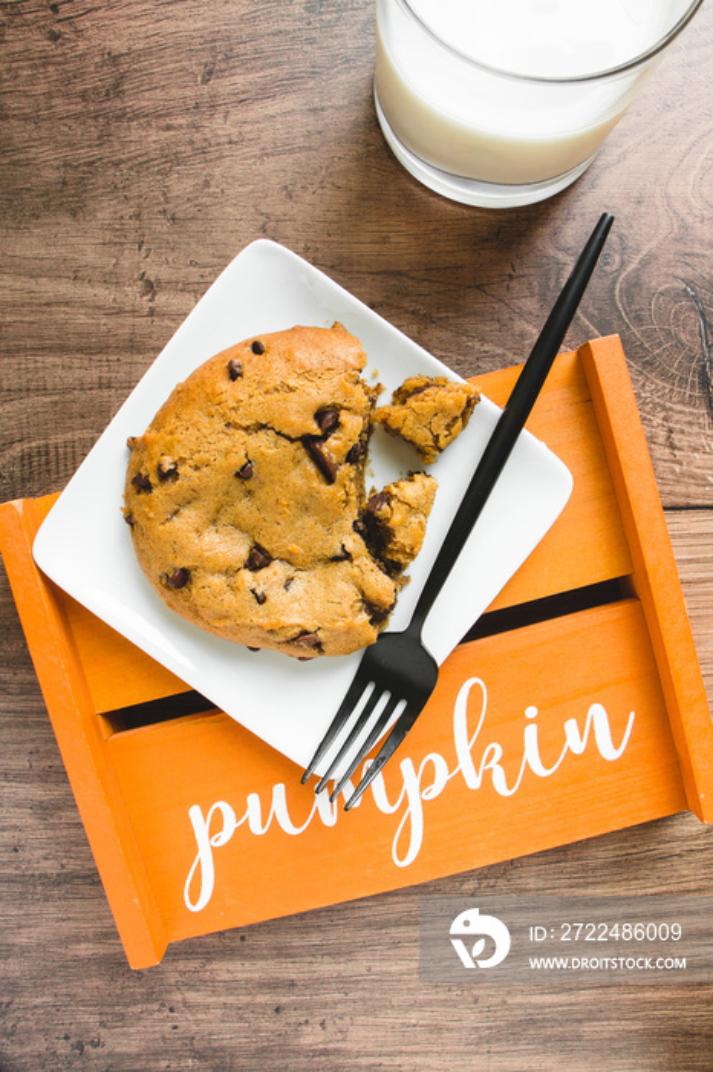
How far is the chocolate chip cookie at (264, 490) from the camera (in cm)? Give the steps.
Endpoints: (295, 328), (295, 658)
True size ≈ 10.4 cm
Size in the image = 658 - 328 = 330 px
Focal length ≈ 1580 px
Depth = focal length · true size / size in the image = 1580 · 10.4 / 330 = 49.8 cm
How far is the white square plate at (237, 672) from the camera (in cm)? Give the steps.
Endpoints: (138, 381), (467, 633)
True size ≈ 13.6 cm
Size in the image = √((467 - 138)² + (633 - 381)²) = 414 px
Depth = focal length · true size / size in the image = 1580 · 13.6 / 414 = 51.9 cm
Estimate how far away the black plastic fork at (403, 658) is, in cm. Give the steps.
Endpoints: (609, 216), (320, 794)
True size ≈ 21.2 cm
Size in the image = √((609 - 320)² + (794 - 216)²) = 646 px
Depth = focal length · true size / size in the image = 1580 · 21.2 / 646 = 51.9 cm
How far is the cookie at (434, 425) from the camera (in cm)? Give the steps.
Endpoints: (477, 389), (420, 456)
True size ≈ 2.8 cm
Size in the image = √((477 - 420)² + (456 - 389)²) = 88 px
Depth = focal length · true size / size in the image = 1580 · 2.8 / 88 = 50.3 cm
